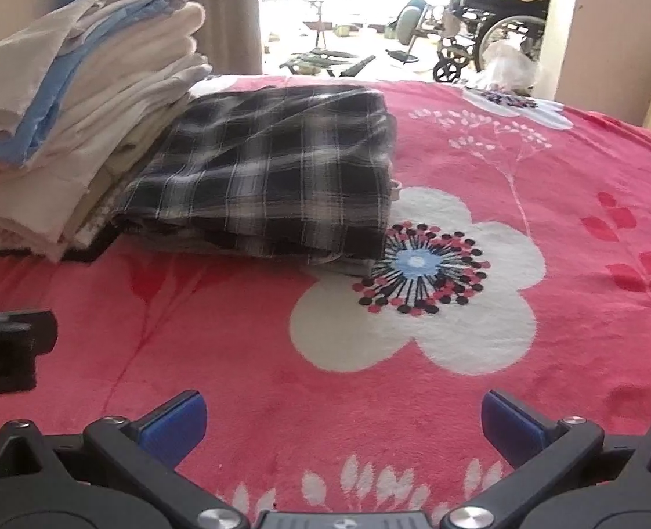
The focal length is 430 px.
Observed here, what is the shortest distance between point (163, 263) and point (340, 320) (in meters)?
0.174

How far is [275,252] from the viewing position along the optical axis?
34.6cm

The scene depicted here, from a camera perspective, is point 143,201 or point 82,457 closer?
point 82,457

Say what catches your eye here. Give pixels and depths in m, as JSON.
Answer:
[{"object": "blanket", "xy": [611, 357], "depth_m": 0.293}, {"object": "wheelchair", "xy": [495, 21], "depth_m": 1.759}]

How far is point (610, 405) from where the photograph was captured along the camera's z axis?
260 millimetres

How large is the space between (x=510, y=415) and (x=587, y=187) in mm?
505

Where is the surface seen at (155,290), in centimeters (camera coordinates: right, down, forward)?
(-14.8, 2.1, 35.5)

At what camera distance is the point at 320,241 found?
0.337 metres

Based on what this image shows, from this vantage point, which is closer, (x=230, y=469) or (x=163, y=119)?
(x=230, y=469)

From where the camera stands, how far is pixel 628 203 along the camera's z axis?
47.2 cm

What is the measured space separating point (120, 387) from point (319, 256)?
7.26 inches

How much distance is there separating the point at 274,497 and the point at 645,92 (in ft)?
6.140

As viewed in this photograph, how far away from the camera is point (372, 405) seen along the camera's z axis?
27.2 cm

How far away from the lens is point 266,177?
1.172 feet

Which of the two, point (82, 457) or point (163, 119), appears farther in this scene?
point (163, 119)

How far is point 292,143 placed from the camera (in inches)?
15.15

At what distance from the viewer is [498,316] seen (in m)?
0.328

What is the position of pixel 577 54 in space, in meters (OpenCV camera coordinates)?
(0.973, -0.848, 1.341)
